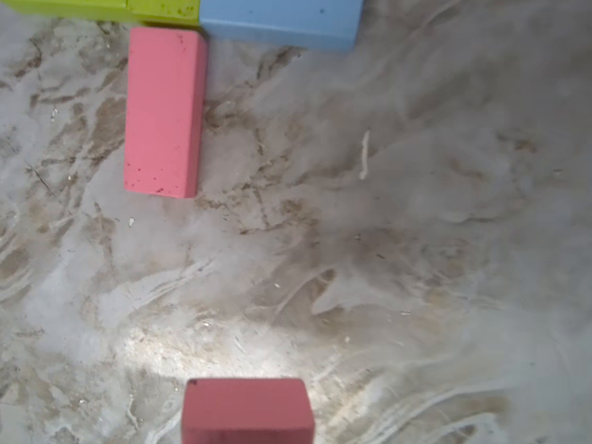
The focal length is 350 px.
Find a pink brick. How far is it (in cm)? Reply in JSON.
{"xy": [166, 70], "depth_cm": 14.0}
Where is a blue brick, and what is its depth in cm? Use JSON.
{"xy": [291, 3], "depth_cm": 12.9}
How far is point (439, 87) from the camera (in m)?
0.139
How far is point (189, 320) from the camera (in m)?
0.175
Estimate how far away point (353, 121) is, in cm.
14.6
